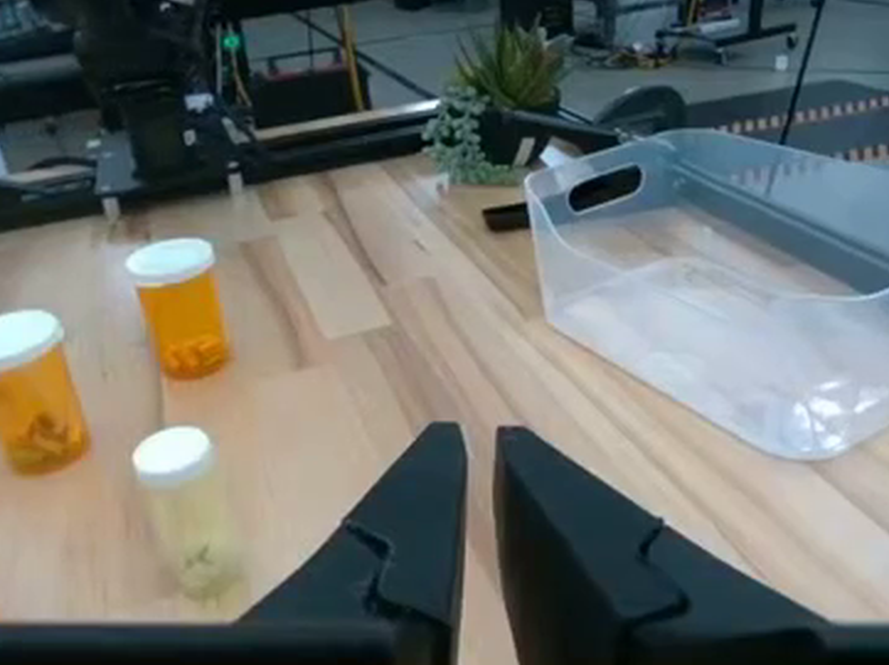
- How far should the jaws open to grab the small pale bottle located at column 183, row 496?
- Maybe 2.7 cm.
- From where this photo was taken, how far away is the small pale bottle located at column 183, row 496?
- The small pale bottle located at column 183, row 496 sits about 28.3 cm away.
